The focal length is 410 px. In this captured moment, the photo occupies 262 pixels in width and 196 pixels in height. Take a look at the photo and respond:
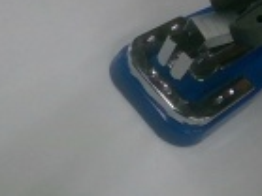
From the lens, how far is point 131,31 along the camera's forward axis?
0.225 meters

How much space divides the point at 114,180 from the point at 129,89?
0.044 meters

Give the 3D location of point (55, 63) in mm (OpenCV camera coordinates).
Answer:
(-38, -17, 199)

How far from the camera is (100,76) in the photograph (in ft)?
0.666

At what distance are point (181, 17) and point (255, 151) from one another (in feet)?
0.247

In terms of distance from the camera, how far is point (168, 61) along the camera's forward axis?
17.9 centimetres

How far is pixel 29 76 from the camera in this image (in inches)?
7.51

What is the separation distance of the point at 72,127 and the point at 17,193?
0.038 meters

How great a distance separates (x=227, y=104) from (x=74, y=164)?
0.246ft

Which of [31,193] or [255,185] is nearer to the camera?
[31,193]

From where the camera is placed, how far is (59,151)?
0.573 ft

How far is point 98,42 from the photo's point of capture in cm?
21.4

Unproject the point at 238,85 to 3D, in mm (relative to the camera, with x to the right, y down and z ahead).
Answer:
(50, -6, 201)

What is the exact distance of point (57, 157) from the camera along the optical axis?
0.173 m

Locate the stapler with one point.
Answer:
(183, 100)

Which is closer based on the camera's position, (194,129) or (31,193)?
(31,193)

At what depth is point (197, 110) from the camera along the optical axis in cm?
18.7
